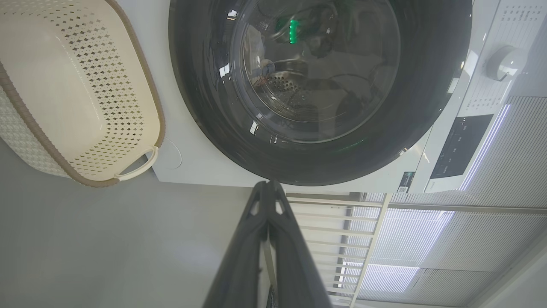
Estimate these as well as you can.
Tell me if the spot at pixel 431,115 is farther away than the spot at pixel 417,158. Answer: no
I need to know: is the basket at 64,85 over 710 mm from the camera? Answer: no
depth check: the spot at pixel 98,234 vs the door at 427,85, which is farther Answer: I'd go with the spot at pixel 98,234.
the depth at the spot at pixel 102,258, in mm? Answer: 429 mm.
